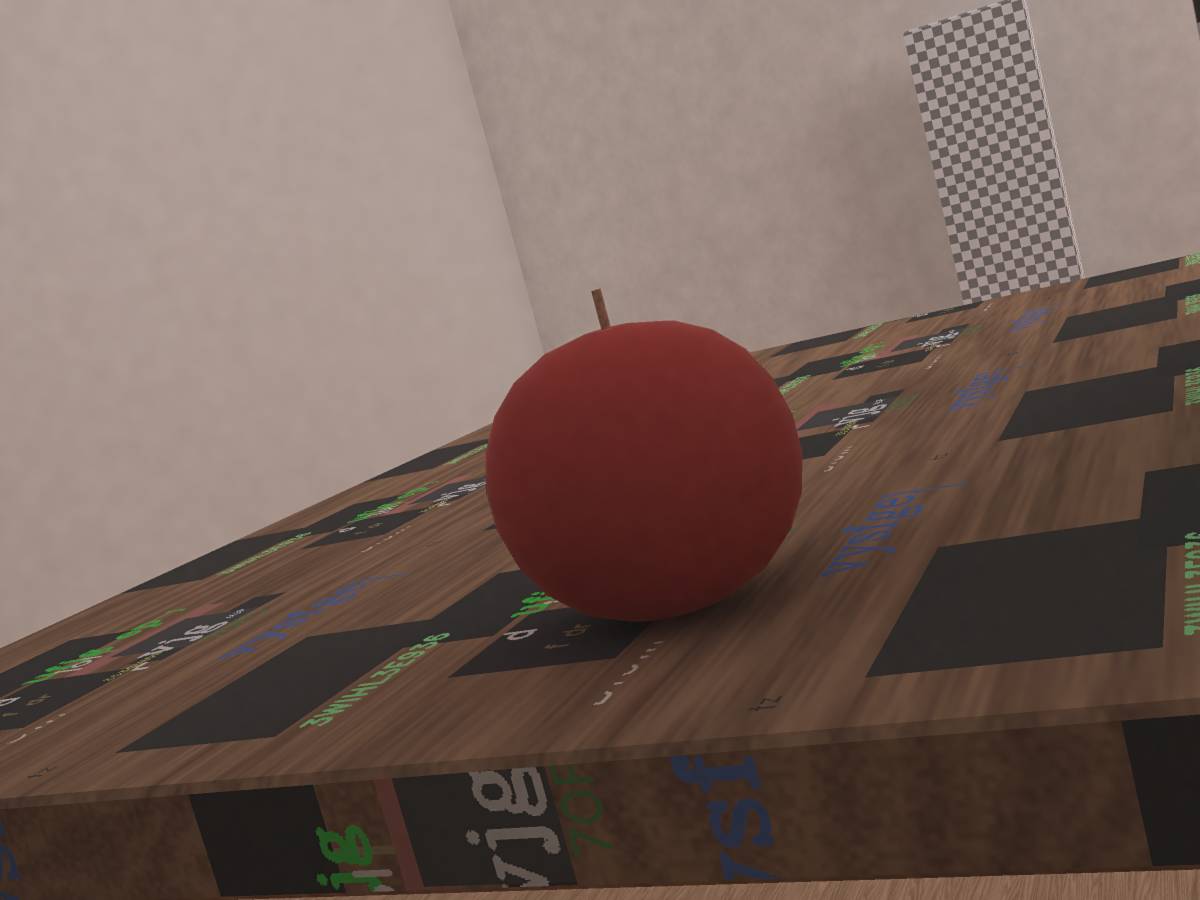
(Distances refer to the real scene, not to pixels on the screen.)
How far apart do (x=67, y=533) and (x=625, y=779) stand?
3.023 metres

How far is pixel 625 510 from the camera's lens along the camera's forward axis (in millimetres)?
300

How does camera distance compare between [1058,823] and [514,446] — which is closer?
[1058,823]

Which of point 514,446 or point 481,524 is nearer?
point 514,446

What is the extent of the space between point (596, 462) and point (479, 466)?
0.435 m

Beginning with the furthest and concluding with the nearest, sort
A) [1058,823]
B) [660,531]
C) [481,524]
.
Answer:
[481,524] > [660,531] > [1058,823]

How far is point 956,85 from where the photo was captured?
2986 millimetres

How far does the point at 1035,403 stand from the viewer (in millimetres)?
488

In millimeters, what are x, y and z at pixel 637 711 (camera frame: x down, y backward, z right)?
(54, -274, 8)

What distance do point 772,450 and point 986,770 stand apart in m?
0.105

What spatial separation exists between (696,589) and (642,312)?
3696 mm

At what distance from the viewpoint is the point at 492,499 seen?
12.83 inches

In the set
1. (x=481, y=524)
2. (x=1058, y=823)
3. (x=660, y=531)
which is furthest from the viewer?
(x=481, y=524)

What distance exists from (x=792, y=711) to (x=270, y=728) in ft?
0.480

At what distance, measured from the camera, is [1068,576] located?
11.26 inches

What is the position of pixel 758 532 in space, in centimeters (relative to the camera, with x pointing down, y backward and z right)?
(2.0, -31.3, 3.8)

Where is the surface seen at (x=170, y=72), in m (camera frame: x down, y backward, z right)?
(-0.960, -3.348, -1.092)

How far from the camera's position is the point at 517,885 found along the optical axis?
273 mm

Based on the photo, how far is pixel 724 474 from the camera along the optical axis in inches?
11.93

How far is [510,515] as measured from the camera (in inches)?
12.51

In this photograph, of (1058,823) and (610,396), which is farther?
(610,396)

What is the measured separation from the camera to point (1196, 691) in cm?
21.4

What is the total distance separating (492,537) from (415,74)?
369.9 centimetres
